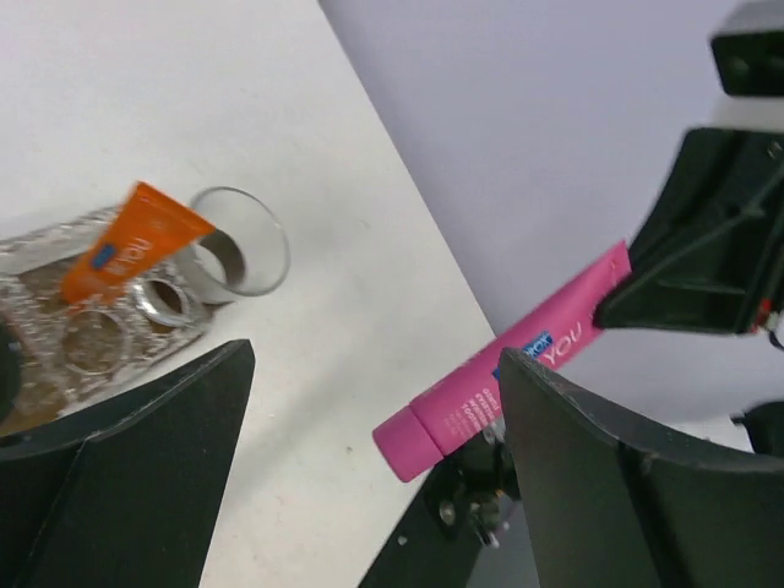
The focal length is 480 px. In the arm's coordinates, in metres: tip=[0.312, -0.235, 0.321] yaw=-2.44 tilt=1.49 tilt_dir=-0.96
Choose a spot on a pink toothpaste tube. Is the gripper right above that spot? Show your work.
Pink toothpaste tube: at (461, 404)
Spot straight below the gripper: (54, 481)
Offset right in the picture ≈ 0.074 m
Offset up in the picture ≈ 0.008 m
Picture right, in the arm's axes = (cos(yaw), sin(yaw)) = (cos(-2.44), sin(-2.44)) = (-0.764, -0.645)
Picture up, in the arm's axes = (-sin(yaw), cos(yaw)) = (0.645, -0.764)
Move = offset right × picture right + offset up × picture up = 0.074 × (-0.764, -0.645) + 0.008 × (0.645, -0.764) = (-0.051, -0.054) m
Target = tip + move = (0.312, -0.235) + (-0.051, -0.054) = (0.261, -0.289) m
Length of the move = √((-0.051)² + (-0.054)²) = 0.074 m
Lined up (within 0.02 m)? 0.074 ≥ 0.02, so no
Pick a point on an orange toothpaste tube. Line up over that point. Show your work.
Orange toothpaste tube: at (153, 226)
Spot straight below the gripper: (54, 481)
Offset right in the picture ≈ -0.035 m, after correcting for the viewing angle (in raw pixels, the point is right of the landing spot)
Offset up in the picture ≈ 0.112 m
Picture right, in the arm's axes = (cos(yaw), sin(yaw)) = (cos(-2.44), sin(-2.44)) = (-0.764, -0.645)
Picture up, in the arm's axes = (-sin(yaw), cos(yaw)) = (0.645, -0.764)
Move = offset right × picture right + offset up × picture up = -0.035 × (-0.764, -0.645) + 0.112 × (0.645, -0.764) = (0.099, -0.063) m
Target = tip + move = (0.312, -0.235) + (0.099, -0.063) = (0.411, -0.298) m
Length of the move = √(0.099² + (-0.063)²) = 0.117 m
Lined up to begin with (within 0.02 m)? 0.117 ≥ 0.02, so no
